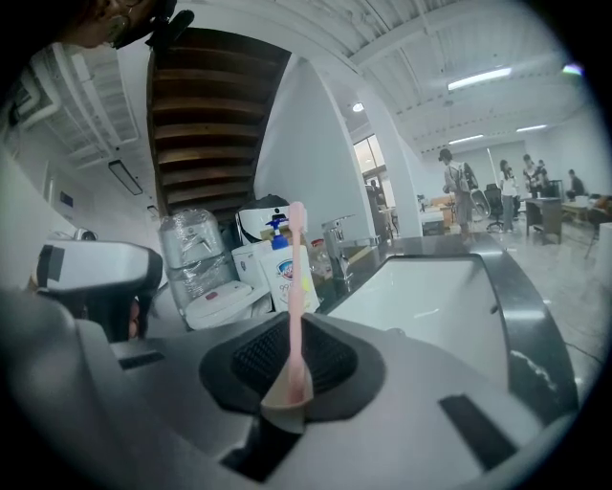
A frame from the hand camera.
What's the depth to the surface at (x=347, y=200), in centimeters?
105 cm
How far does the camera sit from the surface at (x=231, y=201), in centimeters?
200 cm
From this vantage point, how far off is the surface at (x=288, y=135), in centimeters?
125 cm
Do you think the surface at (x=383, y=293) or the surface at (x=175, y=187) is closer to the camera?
The surface at (x=383, y=293)
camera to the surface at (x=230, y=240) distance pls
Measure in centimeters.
174 cm
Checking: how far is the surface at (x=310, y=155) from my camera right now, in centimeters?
115 cm
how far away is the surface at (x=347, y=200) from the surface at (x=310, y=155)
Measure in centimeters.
54 cm
